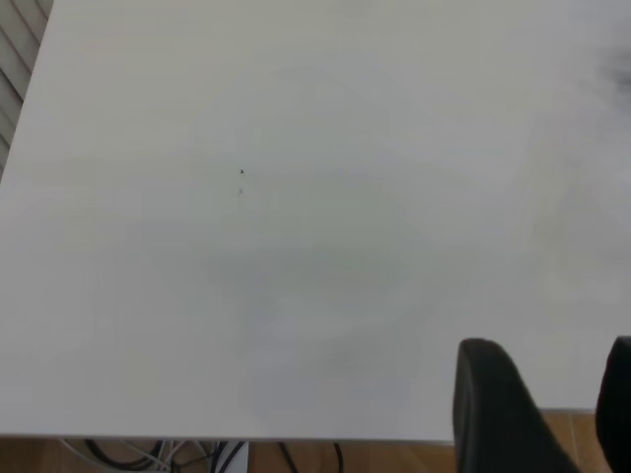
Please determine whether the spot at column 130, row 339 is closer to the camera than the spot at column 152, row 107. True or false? True
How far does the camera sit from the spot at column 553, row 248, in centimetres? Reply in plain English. Approximately 51.5cm.
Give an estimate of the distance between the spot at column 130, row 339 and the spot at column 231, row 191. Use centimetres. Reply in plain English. ~15.5cm
